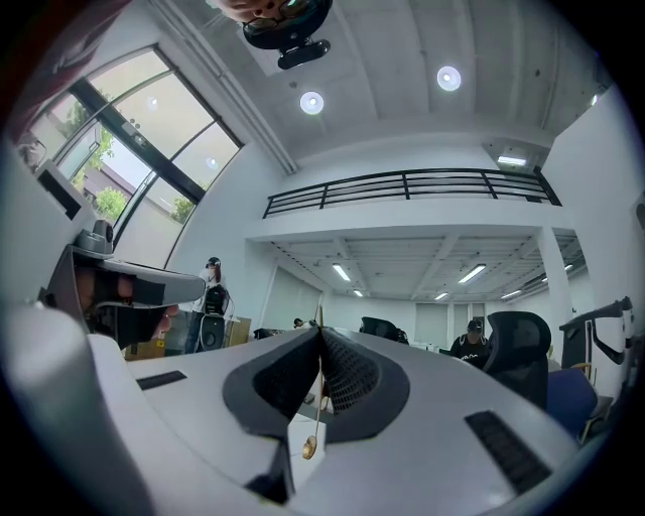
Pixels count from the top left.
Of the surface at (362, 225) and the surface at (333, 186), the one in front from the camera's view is the surface at (362, 225).
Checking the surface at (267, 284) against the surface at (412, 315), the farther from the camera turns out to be the surface at (412, 315).
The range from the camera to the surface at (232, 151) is 2.82 m.
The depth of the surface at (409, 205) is 1.85 m.
